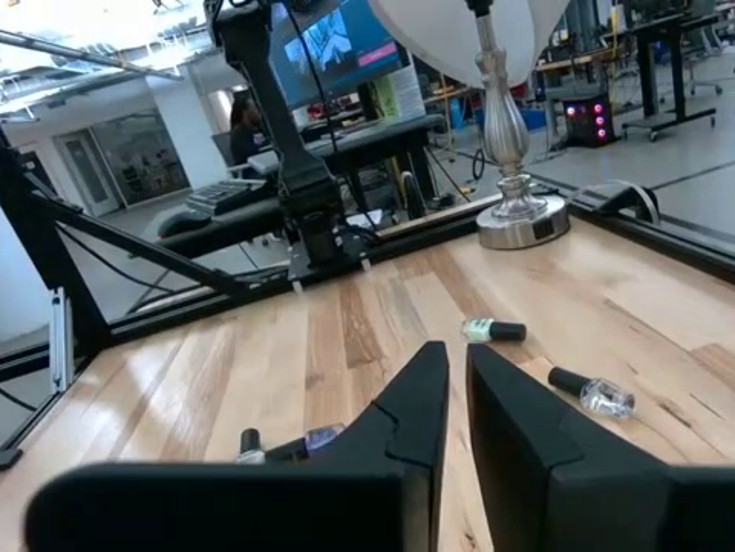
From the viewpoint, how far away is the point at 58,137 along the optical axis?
4716 mm

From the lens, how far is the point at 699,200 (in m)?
2.968

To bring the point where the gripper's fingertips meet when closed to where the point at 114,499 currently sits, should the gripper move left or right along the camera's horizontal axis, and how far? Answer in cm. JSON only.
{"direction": "left", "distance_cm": 3.8}

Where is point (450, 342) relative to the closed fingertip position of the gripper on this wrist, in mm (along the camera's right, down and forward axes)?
(64, 47, 375)

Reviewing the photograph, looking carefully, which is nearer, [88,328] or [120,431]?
[120,431]

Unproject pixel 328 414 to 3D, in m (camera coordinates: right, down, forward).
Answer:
(-0.033, 0.121, 0.434)

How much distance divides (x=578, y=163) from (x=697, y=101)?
5.608 feet

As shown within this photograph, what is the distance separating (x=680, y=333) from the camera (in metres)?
0.383

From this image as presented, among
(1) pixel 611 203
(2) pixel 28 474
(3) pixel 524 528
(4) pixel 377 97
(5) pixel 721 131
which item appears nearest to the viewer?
(3) pixel 524 528

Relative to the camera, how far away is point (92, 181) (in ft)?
15.909

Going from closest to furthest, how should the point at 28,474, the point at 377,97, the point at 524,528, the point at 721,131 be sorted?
the point at 524,528 → the point at 28,474 → the point at 377,97 → the point at 721,131

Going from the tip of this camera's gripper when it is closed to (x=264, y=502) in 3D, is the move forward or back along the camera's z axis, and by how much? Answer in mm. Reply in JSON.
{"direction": "back", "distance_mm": 72}

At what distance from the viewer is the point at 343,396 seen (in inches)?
17.79

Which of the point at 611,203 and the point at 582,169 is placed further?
the point at 582,169

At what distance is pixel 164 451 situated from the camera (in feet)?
1.502

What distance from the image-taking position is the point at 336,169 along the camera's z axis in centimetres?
121.1

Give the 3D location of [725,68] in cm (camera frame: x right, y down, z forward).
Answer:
(384.9, -223.7, 496.5)

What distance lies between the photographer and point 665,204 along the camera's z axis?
3.046 meters

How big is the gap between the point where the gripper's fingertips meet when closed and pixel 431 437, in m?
0.045

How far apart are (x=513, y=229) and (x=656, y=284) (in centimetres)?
21.5

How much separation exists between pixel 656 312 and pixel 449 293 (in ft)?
0.751

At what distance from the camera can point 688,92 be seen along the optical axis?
516.6 cm

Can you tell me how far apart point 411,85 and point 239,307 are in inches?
29.67

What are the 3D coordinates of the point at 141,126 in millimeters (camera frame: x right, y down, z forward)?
(-2168, -1445, 4949)

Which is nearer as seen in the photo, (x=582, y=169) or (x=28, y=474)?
(x=28, y=474)

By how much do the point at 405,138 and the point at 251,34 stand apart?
58.1cm

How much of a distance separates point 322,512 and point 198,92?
545.6 centimetres
